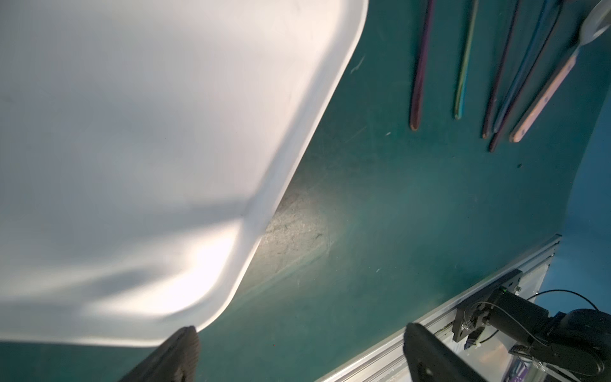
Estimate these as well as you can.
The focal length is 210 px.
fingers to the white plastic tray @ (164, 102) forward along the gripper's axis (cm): 4
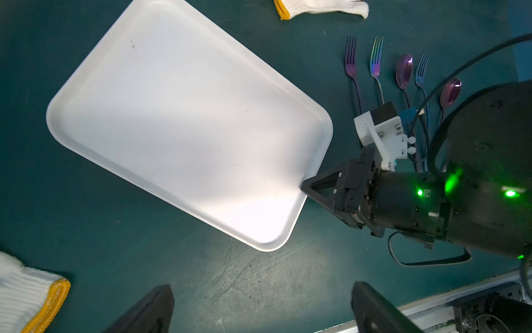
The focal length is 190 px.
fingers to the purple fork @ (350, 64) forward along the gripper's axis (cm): 30
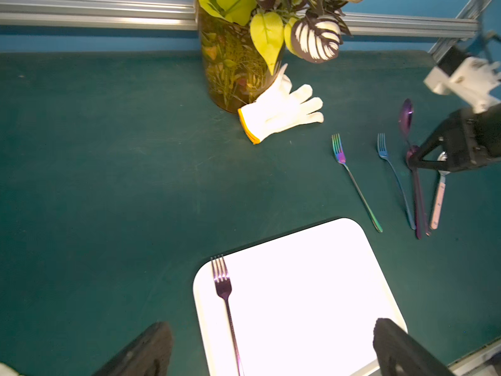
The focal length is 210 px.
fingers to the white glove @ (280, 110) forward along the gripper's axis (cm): 40
